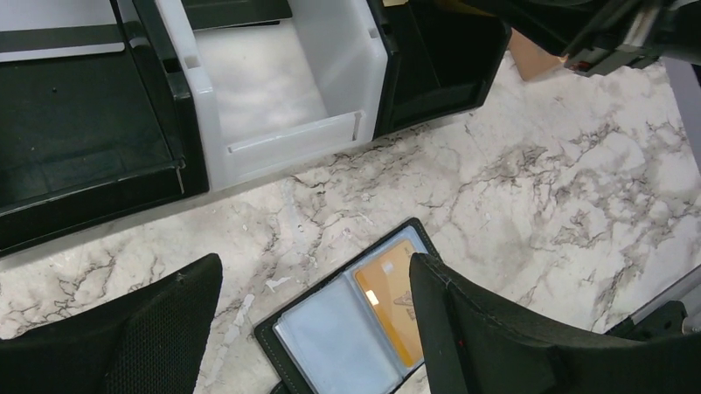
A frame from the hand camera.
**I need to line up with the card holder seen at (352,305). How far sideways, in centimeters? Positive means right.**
+2.1

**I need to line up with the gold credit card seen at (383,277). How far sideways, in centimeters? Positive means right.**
+4.6

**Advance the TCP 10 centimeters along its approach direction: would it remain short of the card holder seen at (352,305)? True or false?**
False

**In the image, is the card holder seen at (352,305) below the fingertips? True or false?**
True

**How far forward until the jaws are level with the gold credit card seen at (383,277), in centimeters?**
6.7

